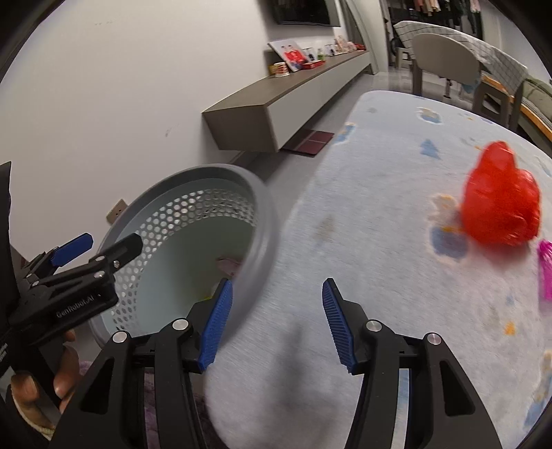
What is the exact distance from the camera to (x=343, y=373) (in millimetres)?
114

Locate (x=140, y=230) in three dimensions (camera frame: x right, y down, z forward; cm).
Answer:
(-22.2, -0.8, 29.3)

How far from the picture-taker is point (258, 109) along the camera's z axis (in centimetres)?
63.4

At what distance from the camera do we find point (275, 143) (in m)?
0.740

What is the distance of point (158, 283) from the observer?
1.077 feet

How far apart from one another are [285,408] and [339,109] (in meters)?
1.721

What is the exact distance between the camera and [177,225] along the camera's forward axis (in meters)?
0.335

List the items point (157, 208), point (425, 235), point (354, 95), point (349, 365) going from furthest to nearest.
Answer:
point (354, 95)
point (157, 208)
point (425, 235)
point (349, 365)

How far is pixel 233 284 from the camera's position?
0.146 meters

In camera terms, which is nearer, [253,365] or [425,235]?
[253,365]

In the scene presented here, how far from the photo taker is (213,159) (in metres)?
0.890

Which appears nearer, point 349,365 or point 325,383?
point 349,365

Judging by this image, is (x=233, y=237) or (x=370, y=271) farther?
(x=233, y=237)

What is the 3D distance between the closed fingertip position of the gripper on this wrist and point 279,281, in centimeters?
3.7

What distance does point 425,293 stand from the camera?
13.0 cm

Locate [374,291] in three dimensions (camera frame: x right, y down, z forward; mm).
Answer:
(72, 41, 143)

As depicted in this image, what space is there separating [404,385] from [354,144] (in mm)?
280

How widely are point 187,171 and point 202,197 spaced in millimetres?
49

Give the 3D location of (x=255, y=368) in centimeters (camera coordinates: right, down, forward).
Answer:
(-1.5, 9.2, 12.8)

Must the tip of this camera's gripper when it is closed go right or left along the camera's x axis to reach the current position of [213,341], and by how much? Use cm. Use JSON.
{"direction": "left", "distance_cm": 2.8}

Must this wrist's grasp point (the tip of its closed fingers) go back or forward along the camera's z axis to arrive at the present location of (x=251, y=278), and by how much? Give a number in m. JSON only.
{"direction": "forward", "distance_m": 0.022}

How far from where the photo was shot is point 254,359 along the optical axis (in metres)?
0.132

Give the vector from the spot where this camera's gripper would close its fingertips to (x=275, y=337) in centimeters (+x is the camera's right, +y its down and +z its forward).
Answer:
(-0.2, 3.6, 1.0)

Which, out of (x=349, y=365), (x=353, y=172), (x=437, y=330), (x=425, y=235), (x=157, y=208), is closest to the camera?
(x=349, y=365)

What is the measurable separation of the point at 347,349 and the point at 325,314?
0.240 ft

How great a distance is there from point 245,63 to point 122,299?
1141 mm

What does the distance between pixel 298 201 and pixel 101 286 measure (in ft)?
0.614
